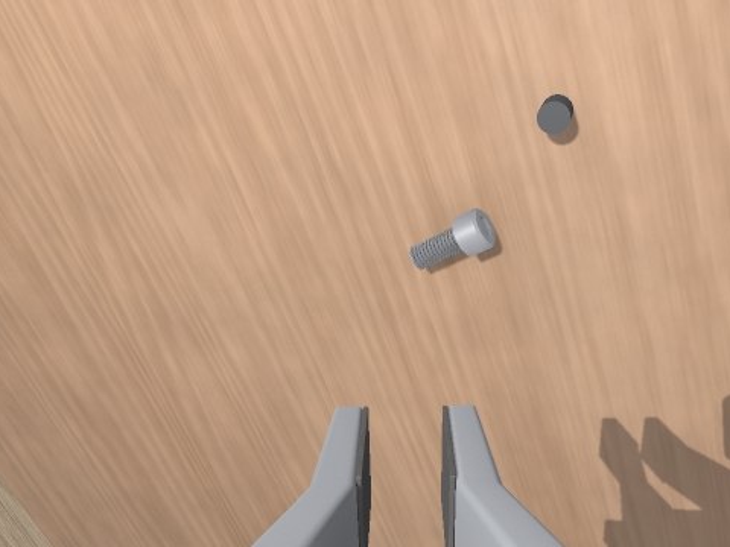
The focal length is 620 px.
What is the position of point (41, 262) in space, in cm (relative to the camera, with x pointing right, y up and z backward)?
(-26.6, 1.0, -53.1)

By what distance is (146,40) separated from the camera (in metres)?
0.40

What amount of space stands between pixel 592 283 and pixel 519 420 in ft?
0.39

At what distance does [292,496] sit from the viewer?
555mm

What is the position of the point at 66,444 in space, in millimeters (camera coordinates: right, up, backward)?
(-302, -173, -650)

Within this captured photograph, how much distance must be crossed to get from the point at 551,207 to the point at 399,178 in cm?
9.2

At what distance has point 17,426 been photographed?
2.189 feet

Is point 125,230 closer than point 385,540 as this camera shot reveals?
Yes

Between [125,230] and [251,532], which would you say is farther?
[251,532]

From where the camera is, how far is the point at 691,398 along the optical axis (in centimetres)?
36.7

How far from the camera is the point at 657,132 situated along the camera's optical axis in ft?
1.01

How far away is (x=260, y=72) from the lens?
0.38 metres

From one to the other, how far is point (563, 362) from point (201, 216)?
26.6 cm

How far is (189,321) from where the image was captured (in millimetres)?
499

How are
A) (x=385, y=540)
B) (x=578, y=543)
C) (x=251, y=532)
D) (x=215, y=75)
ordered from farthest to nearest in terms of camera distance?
1. (x=251, y=532)
2. (x=385, y=540)
3. (x=578, y=543)
4. (x=215, y=75)

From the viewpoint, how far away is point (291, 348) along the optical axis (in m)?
0.47

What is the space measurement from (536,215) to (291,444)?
0.965 feet
